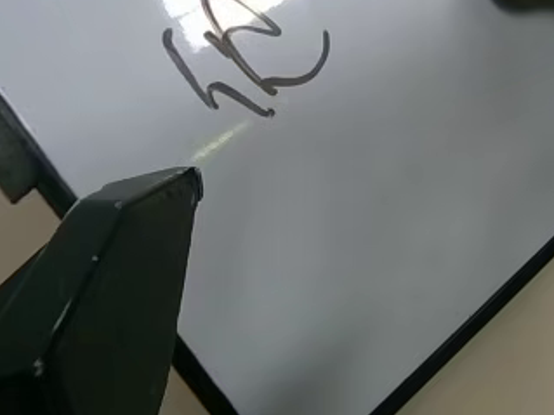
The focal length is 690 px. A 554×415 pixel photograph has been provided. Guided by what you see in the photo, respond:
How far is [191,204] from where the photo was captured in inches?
4.32

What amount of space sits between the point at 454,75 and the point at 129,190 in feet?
0.381

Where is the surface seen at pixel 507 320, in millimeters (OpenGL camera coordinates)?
(64, -32, -189)

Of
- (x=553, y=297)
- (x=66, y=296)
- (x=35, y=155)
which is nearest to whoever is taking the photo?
(x=66, y=296)

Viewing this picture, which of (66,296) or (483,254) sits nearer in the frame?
(66,296)

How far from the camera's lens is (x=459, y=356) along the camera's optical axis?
0.610 ft

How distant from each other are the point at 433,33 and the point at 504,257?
0.065m

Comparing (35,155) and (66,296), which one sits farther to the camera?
(35,155)

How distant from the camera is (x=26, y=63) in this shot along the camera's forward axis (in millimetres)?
153

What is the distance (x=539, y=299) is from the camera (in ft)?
0.625

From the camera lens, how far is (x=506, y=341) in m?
0.187

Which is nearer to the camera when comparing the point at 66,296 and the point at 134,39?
the point at 66,296

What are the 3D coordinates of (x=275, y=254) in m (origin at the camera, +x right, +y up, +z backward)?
(0.000, -0.011, -0.167)

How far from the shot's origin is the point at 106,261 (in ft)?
0.244

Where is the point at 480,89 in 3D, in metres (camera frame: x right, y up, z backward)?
(0.056, 0.032, -0.182)

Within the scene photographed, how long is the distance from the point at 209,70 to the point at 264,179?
29mm

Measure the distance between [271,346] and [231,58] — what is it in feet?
0.227

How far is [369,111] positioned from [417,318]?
0.055m

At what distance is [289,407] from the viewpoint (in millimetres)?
168

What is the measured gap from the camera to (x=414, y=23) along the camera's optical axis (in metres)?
0.177

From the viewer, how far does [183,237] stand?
0.105m

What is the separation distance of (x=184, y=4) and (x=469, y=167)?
0.085m

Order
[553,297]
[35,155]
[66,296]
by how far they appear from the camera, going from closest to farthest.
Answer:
[66,296] < [35,155] < [553,297]
